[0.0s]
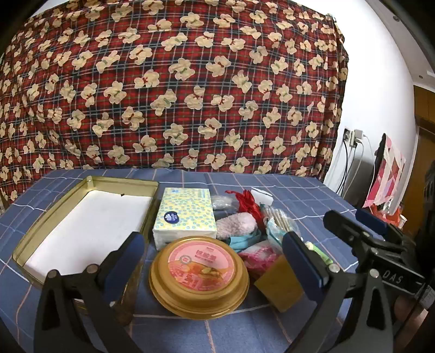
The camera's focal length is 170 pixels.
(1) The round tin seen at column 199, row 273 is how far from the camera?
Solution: ~15.8 cm
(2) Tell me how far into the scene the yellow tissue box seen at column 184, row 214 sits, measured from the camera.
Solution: ~25.2 cm
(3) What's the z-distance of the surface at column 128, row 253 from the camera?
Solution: ~8.4 cm
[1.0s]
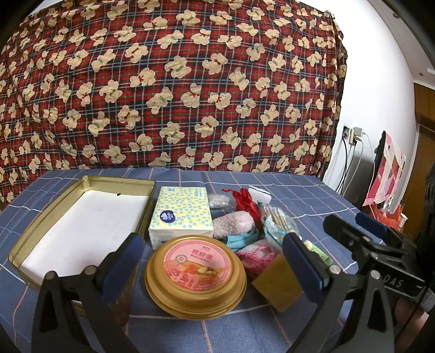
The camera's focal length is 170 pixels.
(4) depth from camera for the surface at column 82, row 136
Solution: ~39.6 cm
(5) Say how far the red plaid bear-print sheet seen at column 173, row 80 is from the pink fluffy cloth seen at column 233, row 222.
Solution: ~41.7 cm
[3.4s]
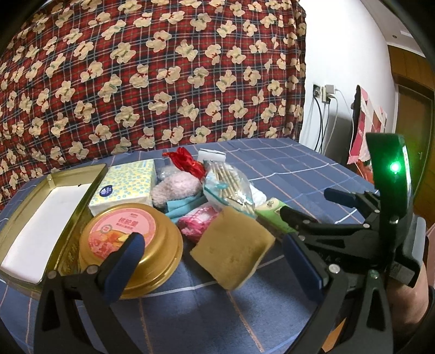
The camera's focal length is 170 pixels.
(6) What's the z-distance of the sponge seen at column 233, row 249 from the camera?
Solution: ~13.4 cm
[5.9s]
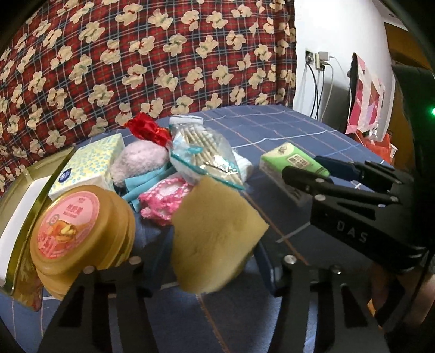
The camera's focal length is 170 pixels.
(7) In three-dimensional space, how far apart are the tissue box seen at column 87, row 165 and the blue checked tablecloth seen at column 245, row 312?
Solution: ~21.7 cm
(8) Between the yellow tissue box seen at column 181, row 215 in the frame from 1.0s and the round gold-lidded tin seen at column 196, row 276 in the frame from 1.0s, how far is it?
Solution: ~10.7 cm
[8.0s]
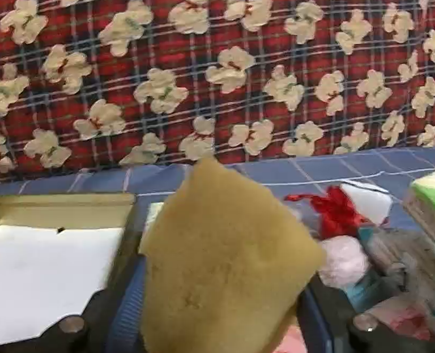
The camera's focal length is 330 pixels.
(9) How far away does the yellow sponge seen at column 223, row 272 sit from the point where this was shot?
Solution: ~9.1 cm
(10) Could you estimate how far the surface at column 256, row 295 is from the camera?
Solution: ~8.8 cm
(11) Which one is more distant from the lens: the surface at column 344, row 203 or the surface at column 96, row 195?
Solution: The surface at column 96, row 195
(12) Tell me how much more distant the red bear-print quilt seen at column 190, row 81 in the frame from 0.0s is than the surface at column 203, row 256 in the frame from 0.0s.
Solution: ~23.2 cm
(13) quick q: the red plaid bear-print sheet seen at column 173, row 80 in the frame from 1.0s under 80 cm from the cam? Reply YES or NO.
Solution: YES
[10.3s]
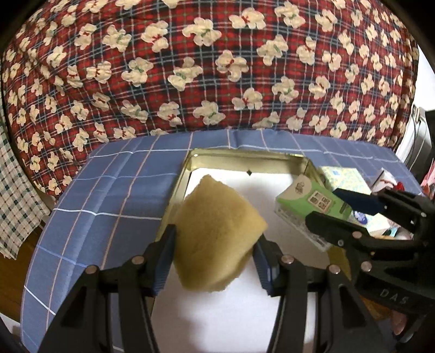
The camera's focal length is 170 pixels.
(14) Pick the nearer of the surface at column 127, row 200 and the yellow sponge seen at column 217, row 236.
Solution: The yellow sponge seen at column 217, row 236
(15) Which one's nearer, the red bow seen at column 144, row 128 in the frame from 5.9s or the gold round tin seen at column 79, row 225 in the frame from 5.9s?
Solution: The gold round tin
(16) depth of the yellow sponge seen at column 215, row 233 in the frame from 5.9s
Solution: ~9.3 cm
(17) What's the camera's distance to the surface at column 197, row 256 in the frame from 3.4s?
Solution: ~14.7 cm
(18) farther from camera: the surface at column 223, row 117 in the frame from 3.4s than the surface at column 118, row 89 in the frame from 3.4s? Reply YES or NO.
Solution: YES
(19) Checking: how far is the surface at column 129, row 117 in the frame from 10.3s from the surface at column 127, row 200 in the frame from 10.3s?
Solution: ~25.7 cm
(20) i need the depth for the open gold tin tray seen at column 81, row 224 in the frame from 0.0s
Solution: ~23.3 cm
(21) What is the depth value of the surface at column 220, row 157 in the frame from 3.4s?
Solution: ~30.8 cm
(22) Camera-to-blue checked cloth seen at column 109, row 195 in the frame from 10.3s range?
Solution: ~25.2 cm
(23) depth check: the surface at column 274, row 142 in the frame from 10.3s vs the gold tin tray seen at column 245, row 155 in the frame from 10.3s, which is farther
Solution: The surface at column 274, row 142 in the frame from 10.3s
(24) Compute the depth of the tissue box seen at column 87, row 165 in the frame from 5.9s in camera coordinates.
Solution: ~15.6 cm
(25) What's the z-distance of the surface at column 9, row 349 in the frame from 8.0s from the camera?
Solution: ~6.6 cm
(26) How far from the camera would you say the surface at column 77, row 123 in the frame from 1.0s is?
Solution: ~37.2 cm
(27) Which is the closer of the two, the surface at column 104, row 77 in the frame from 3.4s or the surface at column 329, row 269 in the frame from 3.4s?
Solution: The surface at column 329, row 269 in the frame from 3.4s
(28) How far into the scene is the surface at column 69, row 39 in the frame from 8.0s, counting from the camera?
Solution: ~39.8 cm
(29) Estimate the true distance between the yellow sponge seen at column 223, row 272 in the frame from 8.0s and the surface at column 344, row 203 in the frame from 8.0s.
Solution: ~14.2 cm
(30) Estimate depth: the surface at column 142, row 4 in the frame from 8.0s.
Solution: ~40.3 cm
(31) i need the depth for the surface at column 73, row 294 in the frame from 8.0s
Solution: ~23.3 cm
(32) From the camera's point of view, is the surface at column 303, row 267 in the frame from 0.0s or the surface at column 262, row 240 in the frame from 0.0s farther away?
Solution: The surface at column 262, row 240 in the frame from 0.0s
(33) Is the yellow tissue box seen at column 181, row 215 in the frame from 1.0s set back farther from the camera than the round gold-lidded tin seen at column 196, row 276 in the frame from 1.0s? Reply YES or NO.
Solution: YES
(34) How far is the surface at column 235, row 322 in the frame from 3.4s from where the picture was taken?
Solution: ~11.1 cm
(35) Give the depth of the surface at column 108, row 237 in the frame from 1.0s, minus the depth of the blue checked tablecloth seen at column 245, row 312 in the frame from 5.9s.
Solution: 12.9 cm
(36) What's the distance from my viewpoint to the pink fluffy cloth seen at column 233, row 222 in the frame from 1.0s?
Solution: ~23.3 cm
